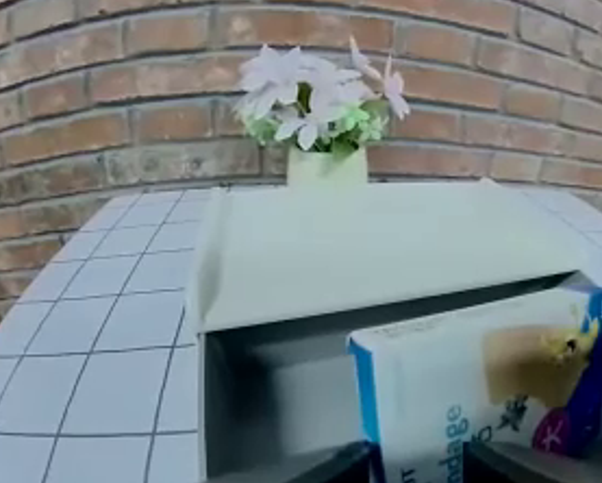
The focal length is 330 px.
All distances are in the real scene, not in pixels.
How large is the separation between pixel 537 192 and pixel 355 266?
51.6 cm

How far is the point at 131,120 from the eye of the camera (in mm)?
471

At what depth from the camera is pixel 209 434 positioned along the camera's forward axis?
117 mm

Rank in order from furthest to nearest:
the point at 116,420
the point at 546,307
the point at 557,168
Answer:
1. the point at 557,168
2. the point at 116,420
3. the point at 546,307

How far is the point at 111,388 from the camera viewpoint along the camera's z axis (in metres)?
0.21

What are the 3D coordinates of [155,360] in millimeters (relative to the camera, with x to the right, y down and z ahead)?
(-105, 78, 225)

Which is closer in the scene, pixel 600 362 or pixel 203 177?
pixel 600 362

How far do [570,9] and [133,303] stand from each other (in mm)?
709

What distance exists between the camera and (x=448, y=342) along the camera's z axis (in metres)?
0.10

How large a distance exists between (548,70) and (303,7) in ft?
1.30

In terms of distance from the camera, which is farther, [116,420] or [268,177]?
[268,177]

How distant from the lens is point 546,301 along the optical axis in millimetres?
101

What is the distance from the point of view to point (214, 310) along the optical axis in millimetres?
155

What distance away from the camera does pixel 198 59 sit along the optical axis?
43.7 centimetres

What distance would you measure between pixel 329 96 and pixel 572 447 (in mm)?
342

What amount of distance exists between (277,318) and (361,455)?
7.9cm

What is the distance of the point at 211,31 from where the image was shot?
42.0 cm

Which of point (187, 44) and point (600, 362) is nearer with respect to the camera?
point (600, 362)

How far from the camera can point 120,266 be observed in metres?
0.34

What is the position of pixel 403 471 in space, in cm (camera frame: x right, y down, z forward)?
(2.7, 7.0, 8.2)

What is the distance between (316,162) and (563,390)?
1.073ft

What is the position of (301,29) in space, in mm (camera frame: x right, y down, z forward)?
(-14, -282, 418)

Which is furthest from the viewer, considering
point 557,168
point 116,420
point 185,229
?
point 557,168
